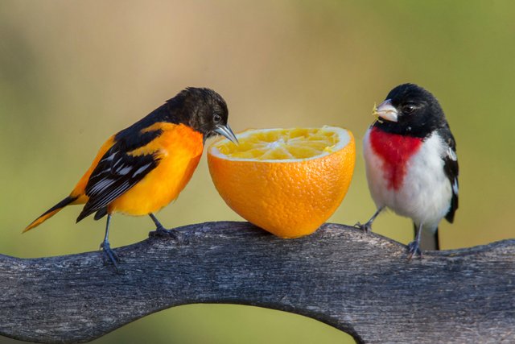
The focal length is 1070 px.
**Question:** What's the distance to the halved orange at (285,176) from the camera position? Use mm. Reply in plain English.
**Answer:** That's 606 millimetres.

**Question:** Judging by the image, how wide do you think the halved orange at (285,176) is? Use mm. Reply in plain English.
**Answer:** Something like 81 millimetres.

**Question:** Hey, how wide's the orange and black bird at (147,161)? Use mm. Reply in plain English.
**Answer:** 54 millimetres, roughly.

